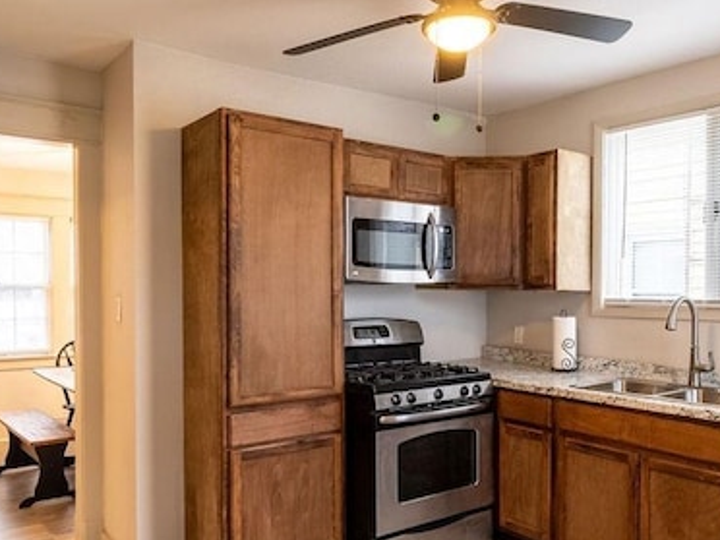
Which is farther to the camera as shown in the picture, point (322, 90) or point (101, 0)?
point (322, 90)

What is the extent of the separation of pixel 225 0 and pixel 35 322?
485cm

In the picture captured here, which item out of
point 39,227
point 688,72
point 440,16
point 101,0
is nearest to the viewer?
point 440,16

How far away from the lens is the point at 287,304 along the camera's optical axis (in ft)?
10.3

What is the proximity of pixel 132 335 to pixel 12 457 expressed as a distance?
9.72 feet

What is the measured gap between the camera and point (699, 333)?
332 centimetres

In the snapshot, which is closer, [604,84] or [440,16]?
[440,16]

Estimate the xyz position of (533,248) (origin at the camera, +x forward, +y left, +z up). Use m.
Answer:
(3.86, -1.03, 0.12)

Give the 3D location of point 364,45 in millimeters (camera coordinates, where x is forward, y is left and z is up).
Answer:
(3300, -32, 1095)

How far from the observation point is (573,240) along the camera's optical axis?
12.6 feet

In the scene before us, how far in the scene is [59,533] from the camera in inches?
156

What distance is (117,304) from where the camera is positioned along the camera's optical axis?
3.40 meters

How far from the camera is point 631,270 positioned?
3.76 meters

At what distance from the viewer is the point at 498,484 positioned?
139 inches

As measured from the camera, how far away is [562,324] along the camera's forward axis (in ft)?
12.6

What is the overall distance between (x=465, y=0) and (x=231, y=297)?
1561 millimetres

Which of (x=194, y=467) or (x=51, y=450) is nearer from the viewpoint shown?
(x=194, y=467)

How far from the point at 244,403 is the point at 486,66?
216 cm

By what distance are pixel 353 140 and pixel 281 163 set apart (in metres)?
0.72

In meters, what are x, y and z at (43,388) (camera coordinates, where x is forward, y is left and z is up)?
(6.54, 3.04, -1.15)

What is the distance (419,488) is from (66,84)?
2.76 meters

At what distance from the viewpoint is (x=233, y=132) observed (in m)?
3.01

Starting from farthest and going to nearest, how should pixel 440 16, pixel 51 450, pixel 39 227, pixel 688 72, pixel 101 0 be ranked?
pixel 39 227 → pixel 51 450 → pixel 688 72 → pixel 101 0 → pixel 440 16
